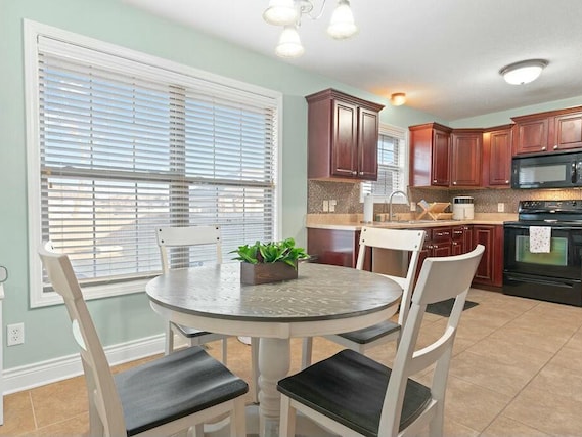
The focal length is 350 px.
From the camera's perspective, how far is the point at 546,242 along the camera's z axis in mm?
3998

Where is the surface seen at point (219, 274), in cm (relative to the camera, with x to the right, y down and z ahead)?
(-34, 27, 165)

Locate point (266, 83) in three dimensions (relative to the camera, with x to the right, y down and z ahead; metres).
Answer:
(-0.23, -1.25, 3.23)

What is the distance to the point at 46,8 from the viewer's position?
212 cm

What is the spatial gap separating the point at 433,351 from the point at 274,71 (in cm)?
295

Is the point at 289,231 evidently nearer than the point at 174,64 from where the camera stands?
No

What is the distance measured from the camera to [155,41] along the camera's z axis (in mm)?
2566

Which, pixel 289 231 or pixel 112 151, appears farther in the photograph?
pixel 289 231

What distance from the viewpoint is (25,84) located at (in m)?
2.05

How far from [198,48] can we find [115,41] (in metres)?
0.64

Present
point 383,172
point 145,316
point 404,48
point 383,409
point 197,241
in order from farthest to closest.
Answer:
point 383,172, point 404,48, point 145,316, point 197,241, point 383,409

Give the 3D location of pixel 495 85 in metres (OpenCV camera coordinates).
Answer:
(2.31, -1.50, 3.91)

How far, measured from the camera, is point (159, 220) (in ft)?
8.68

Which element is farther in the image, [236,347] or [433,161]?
[433,161]

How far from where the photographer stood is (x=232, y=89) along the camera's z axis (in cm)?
299

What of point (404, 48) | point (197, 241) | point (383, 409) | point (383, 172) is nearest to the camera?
point (383, 409)

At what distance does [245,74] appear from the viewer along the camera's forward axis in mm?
3079

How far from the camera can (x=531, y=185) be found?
14.6 ft

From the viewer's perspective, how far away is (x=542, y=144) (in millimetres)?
4289

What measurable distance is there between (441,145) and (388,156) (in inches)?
31.6

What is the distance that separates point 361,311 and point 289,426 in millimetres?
480

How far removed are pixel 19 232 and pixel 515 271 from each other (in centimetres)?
495

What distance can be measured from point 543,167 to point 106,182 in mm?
4842
